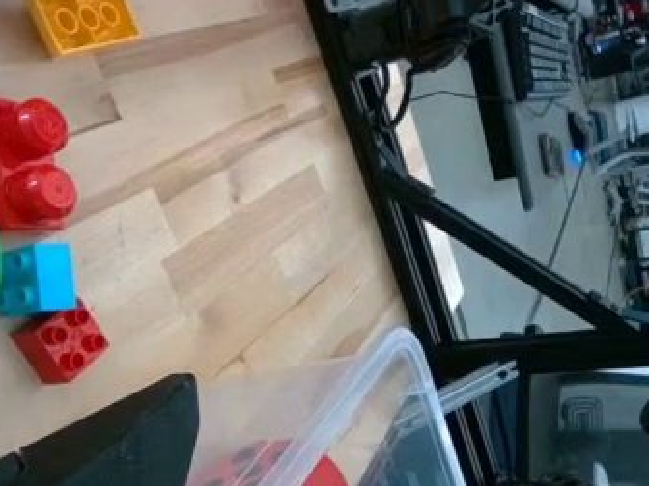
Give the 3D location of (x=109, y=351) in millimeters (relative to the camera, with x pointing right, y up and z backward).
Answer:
(-121, -62, -359)

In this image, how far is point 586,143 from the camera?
151.3 centimetres

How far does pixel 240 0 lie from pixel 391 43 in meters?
0.16

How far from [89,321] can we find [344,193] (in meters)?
0.34

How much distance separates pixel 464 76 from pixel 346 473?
0.78 meters

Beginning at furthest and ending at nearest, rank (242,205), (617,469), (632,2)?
(632,2) → (617,469) → (242,205)

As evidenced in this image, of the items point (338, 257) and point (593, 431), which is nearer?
point (338, 257)

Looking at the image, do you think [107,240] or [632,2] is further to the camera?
[632,2]

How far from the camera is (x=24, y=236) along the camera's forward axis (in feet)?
1.08

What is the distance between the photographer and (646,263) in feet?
16.01

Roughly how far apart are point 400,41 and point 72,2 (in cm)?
32.8

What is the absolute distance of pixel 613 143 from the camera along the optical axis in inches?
194.42

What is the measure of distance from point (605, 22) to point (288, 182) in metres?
4.65

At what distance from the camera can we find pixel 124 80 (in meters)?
0.40

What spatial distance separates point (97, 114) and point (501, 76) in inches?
29.90

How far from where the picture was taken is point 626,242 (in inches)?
193.99

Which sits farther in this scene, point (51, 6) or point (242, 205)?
point (242, 205)

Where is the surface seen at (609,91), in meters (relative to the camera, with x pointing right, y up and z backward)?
(2.259, 1.199, -4.898)

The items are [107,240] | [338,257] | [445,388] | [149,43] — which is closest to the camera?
[107,240]

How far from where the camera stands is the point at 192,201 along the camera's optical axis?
0.44 meters

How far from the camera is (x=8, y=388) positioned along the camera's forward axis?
1.007 feet

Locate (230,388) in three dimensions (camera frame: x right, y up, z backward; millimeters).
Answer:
(-64, -101, -433)

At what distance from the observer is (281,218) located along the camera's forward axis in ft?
1.71
